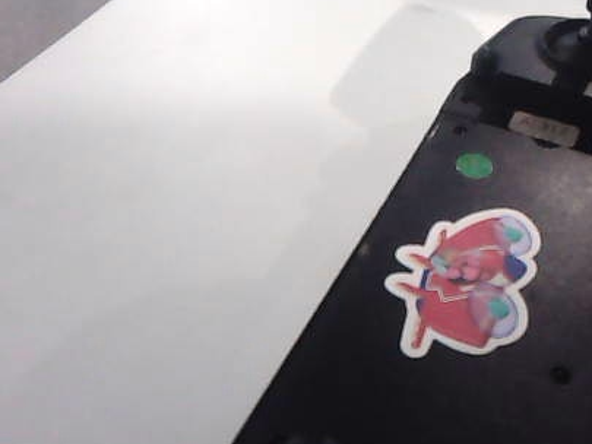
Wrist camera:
(1) which one is more distant the spot at pixel (453, 142) or the spot at pixel (196, 85)
Solution: spot at pixel (196, 85)
(2) which one is more distant the spot at pixel (122, 189) or the spot at pixel (526, 380)
Solution: spot at pixel (122, 189)
(3) which one is more distant the spot at pixel (354, 358) or the spot at pixel (516, 34)
Solution: spot at pixel (516, 34)
(4) Let me know the depth of the spot at pixel (391, 10). (Unit: mm)
Solution: 279
(5) Straight-line distance, the spot at pixel (516, 34) to the spot at pixel (196, 85)? (Unit: mm)
Solution: 114
